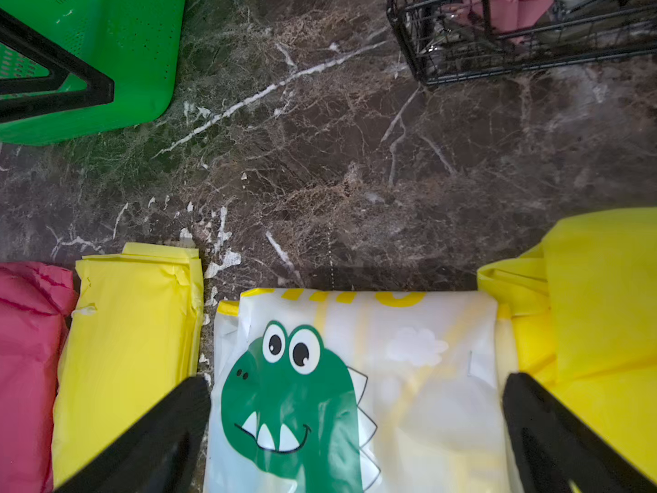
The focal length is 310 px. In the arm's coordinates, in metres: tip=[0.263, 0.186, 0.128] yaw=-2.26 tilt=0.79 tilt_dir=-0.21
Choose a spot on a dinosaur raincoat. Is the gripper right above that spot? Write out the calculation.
Dinosaur raincoat: at (414, 372)
Spot straight below the gripper: (414, 351)
Error right in the image ≈ -0.001 m
Error up in the image ≈ -0.010 m
Image right, in the arm's axes = (cos(yaw), sin(yaw)) = (cos(-2.26), sin(-2.26)) = (-0.636, -0.772)
Image up, in the arm's axes = (-sin(yaw), cos(yaw)) = (0.772, -0.636)
Move = error right * image right + error up * image up = -0.001 * (-0.636, -0.772) + (-0.010) * (0.772, -0.636) = (-0.007, 0.007) m
Goal = tip + move = (0.263, 0.186) + (-0.007, 0.007) = (0.256, 0.193) m
Length of the move = sqrt((-0.007)^2 + 0.007^2) = 0.010 m
Lined up (within 0.02 m)? 0.010 < 0.02, so yes
